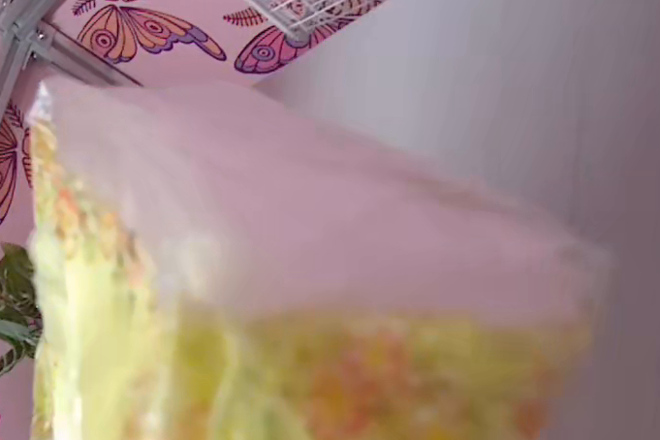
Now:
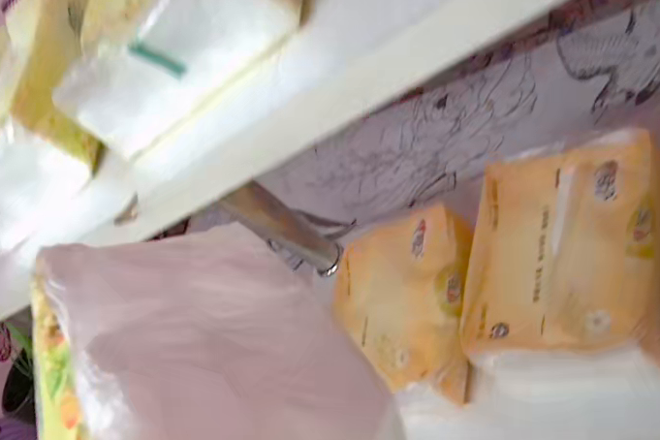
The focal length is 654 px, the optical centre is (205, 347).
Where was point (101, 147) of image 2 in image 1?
hidden
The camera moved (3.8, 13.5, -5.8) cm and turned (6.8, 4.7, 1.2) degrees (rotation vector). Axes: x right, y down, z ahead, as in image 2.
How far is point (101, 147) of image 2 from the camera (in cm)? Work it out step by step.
Match in image 1: hidden, so can't triangulate
Estimated depth ≈ 28.8 cm
